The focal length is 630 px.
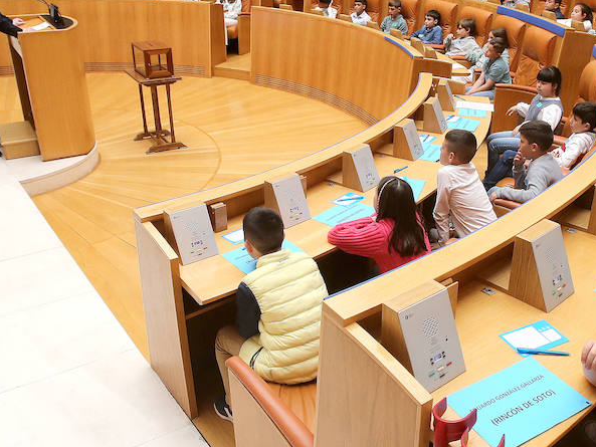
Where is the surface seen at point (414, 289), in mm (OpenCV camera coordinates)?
(315, 174, 1633)

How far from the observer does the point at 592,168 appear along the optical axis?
2577 millimetres

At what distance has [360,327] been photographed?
155 centimetres

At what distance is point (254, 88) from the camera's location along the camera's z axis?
783cm

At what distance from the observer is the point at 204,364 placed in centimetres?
314

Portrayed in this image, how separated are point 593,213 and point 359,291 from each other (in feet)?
4.23

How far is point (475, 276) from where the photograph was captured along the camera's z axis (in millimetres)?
2144

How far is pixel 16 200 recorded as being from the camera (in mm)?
4627

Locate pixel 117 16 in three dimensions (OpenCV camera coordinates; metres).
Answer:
(-2.14, -2.57, 8.20)

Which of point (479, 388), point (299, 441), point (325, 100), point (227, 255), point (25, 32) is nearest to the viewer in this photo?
point (479, 388)

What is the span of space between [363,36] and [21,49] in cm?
301

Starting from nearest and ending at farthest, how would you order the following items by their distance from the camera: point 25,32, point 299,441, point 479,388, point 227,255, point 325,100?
point 479,388, point 299,441, point 227,255, point 25,32, point 325,100

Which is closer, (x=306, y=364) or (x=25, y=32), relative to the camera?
(x=306, y=364)

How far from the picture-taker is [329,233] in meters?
2.65

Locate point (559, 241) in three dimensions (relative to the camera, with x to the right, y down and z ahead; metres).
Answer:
(0.87, 0.06, 1.97)

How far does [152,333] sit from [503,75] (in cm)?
396

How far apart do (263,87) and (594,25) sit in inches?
158

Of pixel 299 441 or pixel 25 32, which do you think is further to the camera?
pixel 25 32

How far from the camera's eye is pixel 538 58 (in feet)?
18.1

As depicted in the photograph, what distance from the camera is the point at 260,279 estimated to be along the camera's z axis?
225cm

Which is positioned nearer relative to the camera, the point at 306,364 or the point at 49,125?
the point at 306,364

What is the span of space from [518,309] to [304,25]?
586cm

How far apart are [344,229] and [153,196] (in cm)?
283
